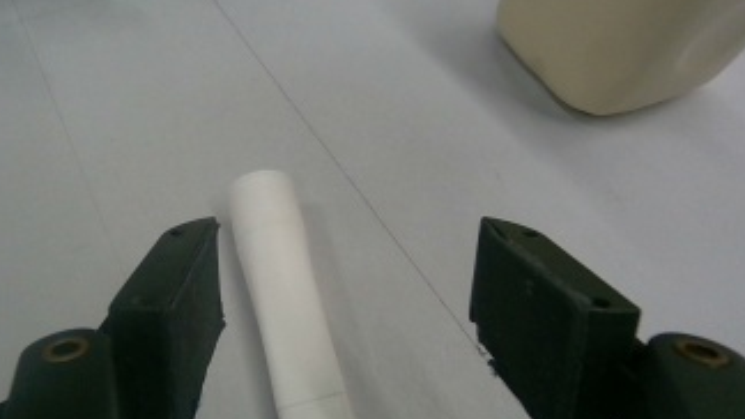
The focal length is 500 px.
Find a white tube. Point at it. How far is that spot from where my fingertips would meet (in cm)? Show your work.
Where the fingertips would meet: pixel (342, 256), depth ≈ 11.2 cm
White tube: pixel (316, 415), depth ≈ 13.1 cm
Forward = object depth - fingertip depth = 13.1 - 11.2 = 1.9 cm
Right of the fingertips ≈ -0.5 cm
Down from the fingertips ≈ 4.3 cm
Straight-line distance = sqrt(forward^2 + right^2 + down^2) = sqrt(1.9^2 + (-0.5)^2 + 4.3^2) = 4.7 cm
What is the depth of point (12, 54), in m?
0.235
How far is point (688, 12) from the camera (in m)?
0.165
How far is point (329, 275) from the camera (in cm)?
17.5
